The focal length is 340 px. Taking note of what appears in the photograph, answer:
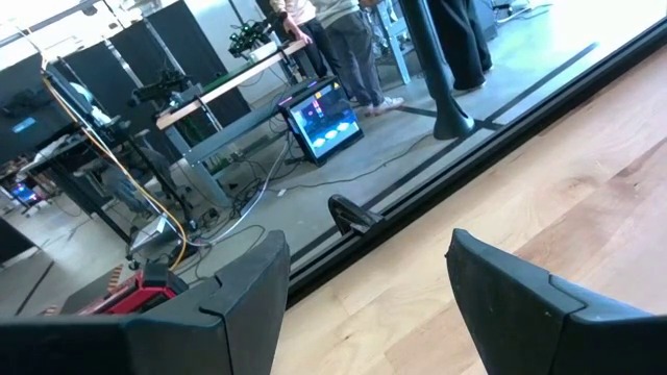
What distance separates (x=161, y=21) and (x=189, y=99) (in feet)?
4.24

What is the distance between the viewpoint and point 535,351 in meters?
0.07

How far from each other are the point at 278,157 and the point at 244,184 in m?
0.40

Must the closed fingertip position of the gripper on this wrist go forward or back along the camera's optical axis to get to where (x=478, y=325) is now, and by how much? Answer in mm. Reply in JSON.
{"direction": "back", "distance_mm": 24}

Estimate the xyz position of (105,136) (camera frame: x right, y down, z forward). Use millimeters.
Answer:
(-1591, -370, 2305)

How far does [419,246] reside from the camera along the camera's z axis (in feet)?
0.95

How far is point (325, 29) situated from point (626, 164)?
2.39m

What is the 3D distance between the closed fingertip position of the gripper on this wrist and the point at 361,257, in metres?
0.21

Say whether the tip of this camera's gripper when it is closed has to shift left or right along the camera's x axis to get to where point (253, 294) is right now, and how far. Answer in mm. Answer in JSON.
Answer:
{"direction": "left", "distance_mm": 28}

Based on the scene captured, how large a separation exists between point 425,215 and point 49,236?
4876 mm

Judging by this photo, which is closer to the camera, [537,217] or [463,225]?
[537,217]

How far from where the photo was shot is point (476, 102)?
2.31 metres

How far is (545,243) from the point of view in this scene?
0.24 meters

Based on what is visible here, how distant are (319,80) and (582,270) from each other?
2499 mm

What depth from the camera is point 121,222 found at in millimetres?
3063

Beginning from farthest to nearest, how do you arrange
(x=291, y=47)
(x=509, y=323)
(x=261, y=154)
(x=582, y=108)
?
1. (x=261, y=154)
2. (x=291, y=47)
3. (x=582, y=108)
4. (x=509, y=323)

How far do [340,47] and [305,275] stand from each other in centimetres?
242.7

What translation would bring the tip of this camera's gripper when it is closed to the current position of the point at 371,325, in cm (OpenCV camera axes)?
(1.6, 8.1, 13.9)

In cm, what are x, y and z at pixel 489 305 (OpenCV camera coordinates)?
(3.7, 2.8, 8.1)

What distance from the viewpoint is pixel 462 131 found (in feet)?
6.76

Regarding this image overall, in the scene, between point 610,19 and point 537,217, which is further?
point 610,19

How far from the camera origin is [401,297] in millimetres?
256

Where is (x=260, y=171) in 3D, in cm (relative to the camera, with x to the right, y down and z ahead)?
(-68.8, -17.4, 303.7)

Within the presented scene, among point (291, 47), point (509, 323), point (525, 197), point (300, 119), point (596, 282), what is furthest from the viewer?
point (300, 119)

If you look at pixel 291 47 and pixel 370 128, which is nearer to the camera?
pixel 291 47

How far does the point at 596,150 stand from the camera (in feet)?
0.92

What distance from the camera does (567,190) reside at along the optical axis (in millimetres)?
263
